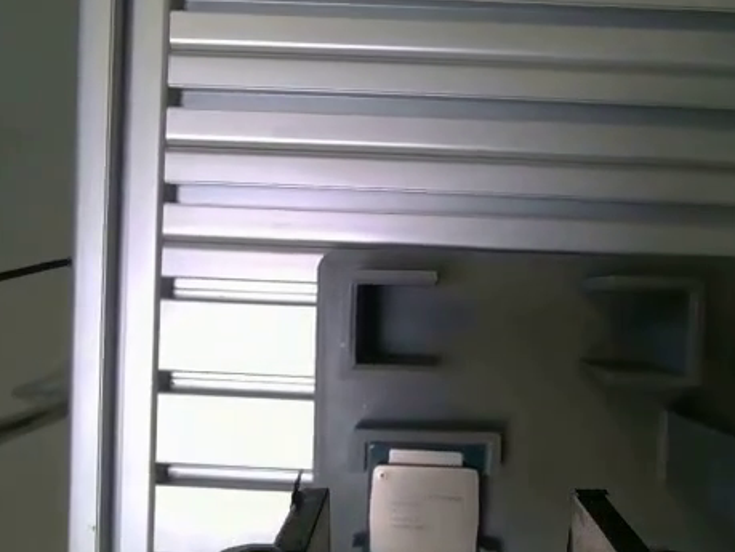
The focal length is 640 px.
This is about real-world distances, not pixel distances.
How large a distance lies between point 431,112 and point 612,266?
9.8 cm

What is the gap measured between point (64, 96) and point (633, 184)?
1147 mm

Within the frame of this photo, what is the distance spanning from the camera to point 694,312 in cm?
21.2

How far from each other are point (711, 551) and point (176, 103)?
291mm

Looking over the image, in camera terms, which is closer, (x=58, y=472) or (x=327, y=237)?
(x=327, y=237)

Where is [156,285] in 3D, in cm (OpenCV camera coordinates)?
(-8.9, 0.4, 27.1)

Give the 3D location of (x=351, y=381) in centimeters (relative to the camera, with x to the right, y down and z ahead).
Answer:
(-0.6, 4.3, 25.7)

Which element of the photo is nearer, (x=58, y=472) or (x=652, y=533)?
(x=652, y=533)

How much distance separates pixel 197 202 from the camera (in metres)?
0.27

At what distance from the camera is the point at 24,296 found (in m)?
1.15

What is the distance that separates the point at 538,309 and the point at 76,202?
0.649 ft

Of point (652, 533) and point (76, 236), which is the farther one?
point (76, 236)

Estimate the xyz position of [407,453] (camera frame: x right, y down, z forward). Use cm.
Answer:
(1.6, 6.9, 24.3)

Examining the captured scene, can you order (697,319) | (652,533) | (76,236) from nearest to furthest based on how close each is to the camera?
(697,319)
(652,533)
(76,236)

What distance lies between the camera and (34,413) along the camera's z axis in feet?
3.75

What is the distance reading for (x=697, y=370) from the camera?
212 mm

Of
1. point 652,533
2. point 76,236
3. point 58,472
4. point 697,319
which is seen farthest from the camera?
point 58,472

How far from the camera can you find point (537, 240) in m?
0.26

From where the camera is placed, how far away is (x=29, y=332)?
1150 millimetres

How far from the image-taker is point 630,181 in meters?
0.26

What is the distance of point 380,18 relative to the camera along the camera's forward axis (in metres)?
0.27

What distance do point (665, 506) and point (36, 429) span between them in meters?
1.16

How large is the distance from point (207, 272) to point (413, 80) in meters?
0.12
